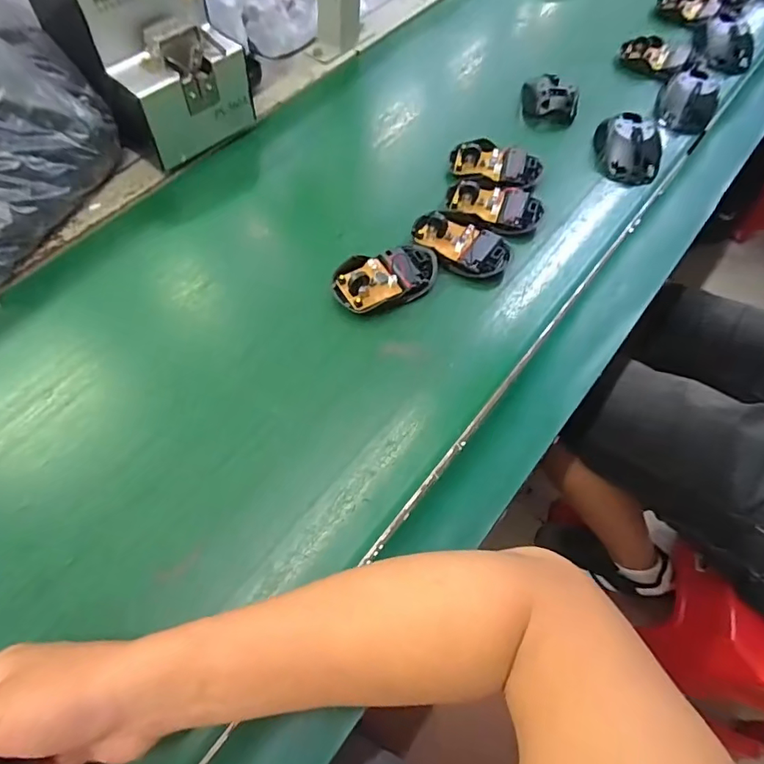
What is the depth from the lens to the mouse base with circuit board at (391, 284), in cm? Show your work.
Edge pixels: (331, 291), (438, 269)
True size across the line of sight ≈ 9.7 cm
Size in pixels = sqrt((438 - 331)^2 + (291 - 269)^2) = 109 px
Focal length ≈ 480 px
Depth = focal length * true size / size in pixels = 480 * 9.7 / 109 = 42.7 cm
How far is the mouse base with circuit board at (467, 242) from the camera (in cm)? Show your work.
Edge pixels: (411, 229), (507, 266)
True size across the line of sight ≈ 9.5 cm
Size in pixels = sqrt((507 - 411)^2 + (266 - 229)^2) = 103 px
Depth = focal length * true size / size in pixels = 480 * 9.5 / 103 = 44.3 cm
